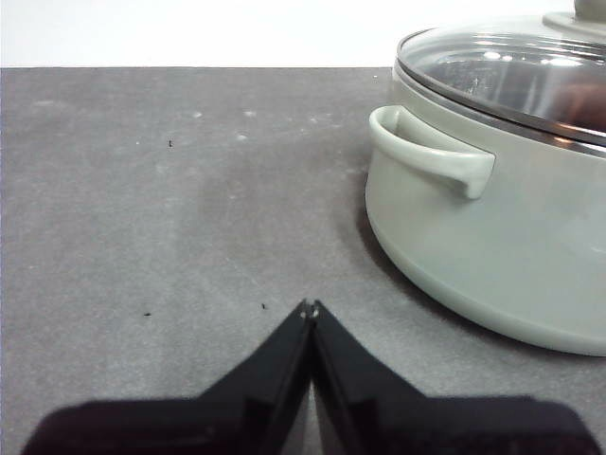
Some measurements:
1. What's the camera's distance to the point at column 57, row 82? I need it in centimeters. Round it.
Around 58 centimeters
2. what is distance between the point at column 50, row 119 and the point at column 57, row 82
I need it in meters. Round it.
Around 0.13 meters
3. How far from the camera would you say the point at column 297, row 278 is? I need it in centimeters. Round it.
Around 30 centimeters
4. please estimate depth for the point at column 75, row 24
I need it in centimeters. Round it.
Around 62 centimeters
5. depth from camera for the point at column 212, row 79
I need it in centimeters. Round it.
Around 63 centimeters
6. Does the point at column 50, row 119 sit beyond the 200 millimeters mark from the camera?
Yes
